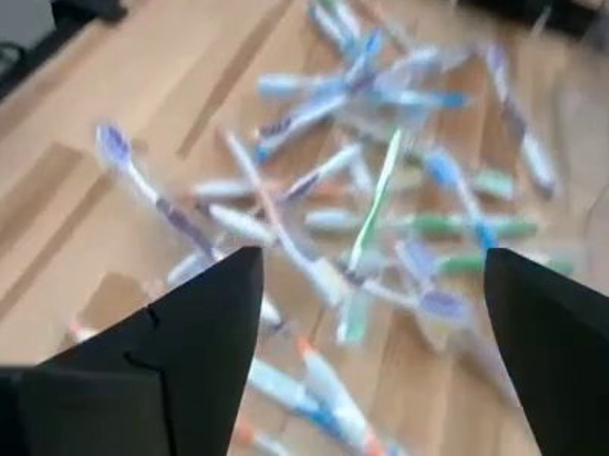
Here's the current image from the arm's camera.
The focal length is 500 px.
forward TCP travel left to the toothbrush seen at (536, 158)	0.329 metres.
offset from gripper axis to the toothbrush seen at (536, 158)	Right by 0.173 metres and down by 0.080 metres.
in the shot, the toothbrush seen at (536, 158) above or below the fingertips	Above.
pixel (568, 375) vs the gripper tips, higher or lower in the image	Lower.
